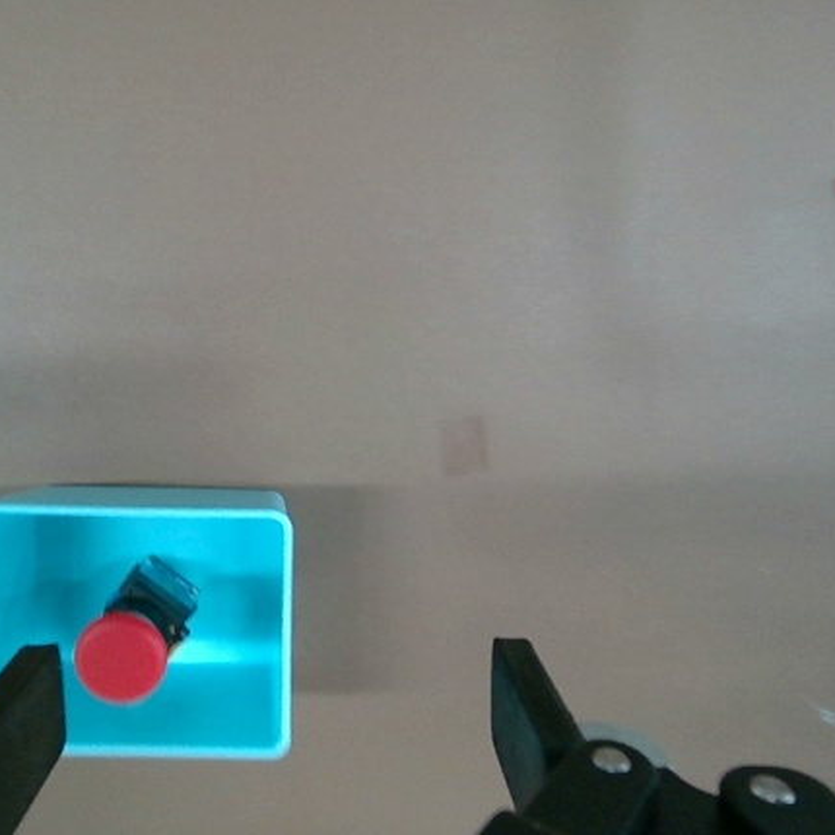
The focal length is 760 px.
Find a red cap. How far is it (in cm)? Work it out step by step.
Pixel: (121, 649)
Edges: (80, 637), (162, 678)
Span in pixels = √((162 - 80)² + (678 - 637)²) = 92 px
Real span ≈ 3.7 cm
Depth = focal length × real span / span in pixels = 760 × 3.7 / 92 = 30.6 cm
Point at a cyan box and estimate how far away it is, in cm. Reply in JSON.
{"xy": [43, 558], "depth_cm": 38.2}
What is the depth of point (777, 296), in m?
0.376
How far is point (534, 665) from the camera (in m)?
0.137
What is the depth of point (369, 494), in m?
0.383
